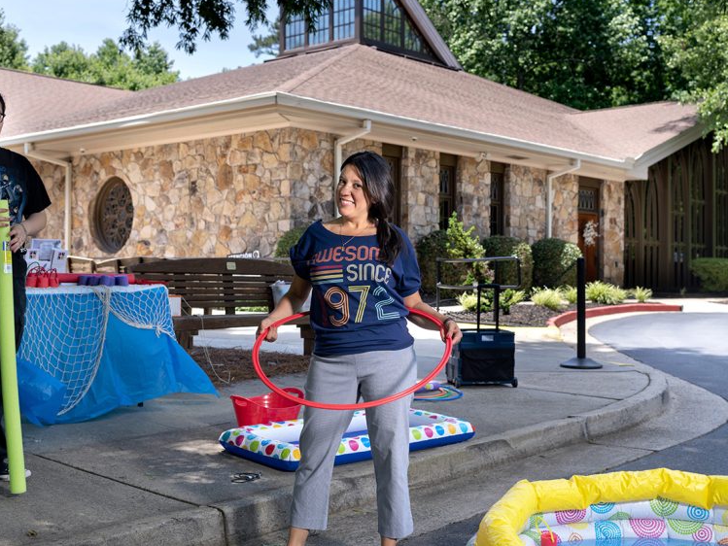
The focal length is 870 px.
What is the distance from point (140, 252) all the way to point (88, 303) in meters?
13.8

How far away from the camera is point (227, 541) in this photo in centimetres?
421

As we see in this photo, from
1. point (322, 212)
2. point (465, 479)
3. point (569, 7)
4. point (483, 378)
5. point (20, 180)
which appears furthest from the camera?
point (569, 7)

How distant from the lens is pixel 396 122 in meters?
17.6

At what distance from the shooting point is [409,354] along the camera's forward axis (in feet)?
12.4

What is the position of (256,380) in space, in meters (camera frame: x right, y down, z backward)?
(-1.08, 1.07, -8.65)

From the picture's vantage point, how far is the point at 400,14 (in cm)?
2532

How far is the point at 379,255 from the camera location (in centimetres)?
368

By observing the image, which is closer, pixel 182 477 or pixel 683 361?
pixel 182 477

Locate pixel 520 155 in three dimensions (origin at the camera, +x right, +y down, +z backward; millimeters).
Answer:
(3885, -2908, -21505)

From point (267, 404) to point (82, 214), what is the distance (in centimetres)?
1639

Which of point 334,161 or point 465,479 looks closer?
point 465,479

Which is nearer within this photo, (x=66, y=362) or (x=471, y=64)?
(x=66, y=362)

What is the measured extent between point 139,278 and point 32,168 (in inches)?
140

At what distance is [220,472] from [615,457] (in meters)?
2.87

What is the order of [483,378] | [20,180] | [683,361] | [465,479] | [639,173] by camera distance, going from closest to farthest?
[20,180] → [465,479] → [483,378] → [683,361] → [639,173]

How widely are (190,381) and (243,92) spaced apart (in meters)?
11.6

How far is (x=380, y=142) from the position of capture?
1880 centimetres

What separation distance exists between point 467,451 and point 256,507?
1.80 m

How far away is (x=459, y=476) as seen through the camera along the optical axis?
18.3 ft

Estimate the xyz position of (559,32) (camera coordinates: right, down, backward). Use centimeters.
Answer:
(864, -1064, -3830)

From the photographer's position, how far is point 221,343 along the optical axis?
39.6 ft

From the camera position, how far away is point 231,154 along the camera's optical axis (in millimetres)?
17954
